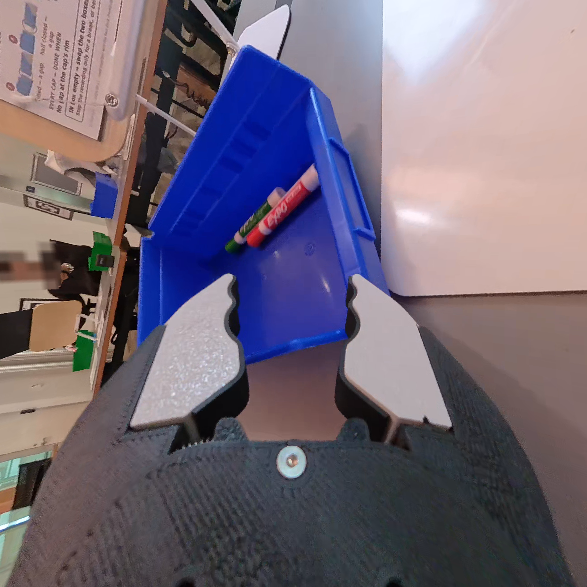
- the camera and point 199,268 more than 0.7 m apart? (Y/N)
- N
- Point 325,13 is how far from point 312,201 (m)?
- Roughly 0.216 m in a straight line.
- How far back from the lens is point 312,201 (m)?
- About 0.245 m.
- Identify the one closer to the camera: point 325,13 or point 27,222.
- Point 325,13, by the look of it.
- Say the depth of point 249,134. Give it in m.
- 0.223 m, roughly.
